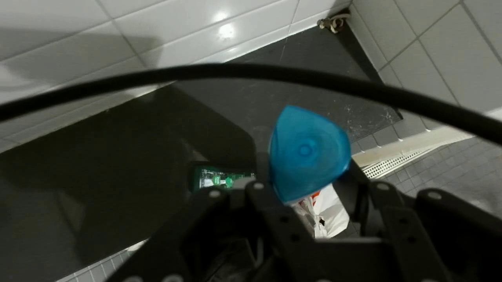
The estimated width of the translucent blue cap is 1.6 in.
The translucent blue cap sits 5.9 in from the camera.
